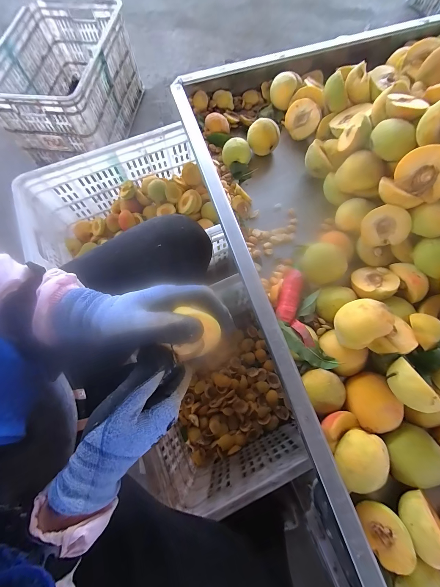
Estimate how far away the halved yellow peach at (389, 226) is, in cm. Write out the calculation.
Edges: (360, 226), (412, 226)
Real size ≈ 7.2 cm
Apparent size = 412 - 360 = 52 px
Focal length ≈ 250 px
Distance from the camera = focal length · real size / apparent size = 250 · 7.2 / 52 = 34.6 cm
